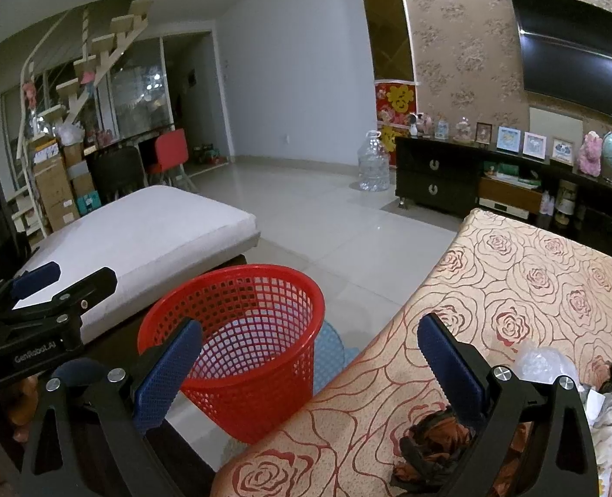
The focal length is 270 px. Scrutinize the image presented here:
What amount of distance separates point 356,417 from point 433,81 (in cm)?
190.0

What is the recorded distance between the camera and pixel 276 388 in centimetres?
21.4

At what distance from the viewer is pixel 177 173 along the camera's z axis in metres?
2.683

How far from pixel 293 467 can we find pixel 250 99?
3366 mm

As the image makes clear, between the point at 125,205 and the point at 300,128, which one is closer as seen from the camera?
the point at 125,205

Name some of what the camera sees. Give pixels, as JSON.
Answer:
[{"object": "dark brown crumpled wrapper", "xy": [432, 445]}]

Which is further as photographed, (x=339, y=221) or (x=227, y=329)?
(x=339, y=221)

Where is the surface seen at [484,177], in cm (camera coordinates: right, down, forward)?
(91.7, -36.3, 112.0)

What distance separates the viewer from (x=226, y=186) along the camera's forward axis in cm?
252.4

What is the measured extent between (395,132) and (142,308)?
189.7 cm

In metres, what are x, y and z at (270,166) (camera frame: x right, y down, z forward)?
(-0.417, -0.946, 2.973)

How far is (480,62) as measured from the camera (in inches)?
42.44

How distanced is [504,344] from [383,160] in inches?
68.63

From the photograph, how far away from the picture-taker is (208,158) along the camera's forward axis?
3812 millimetres

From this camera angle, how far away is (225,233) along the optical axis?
58.3cm

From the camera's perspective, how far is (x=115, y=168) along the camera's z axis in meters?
1.813

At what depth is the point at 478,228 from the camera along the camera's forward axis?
0.484 m
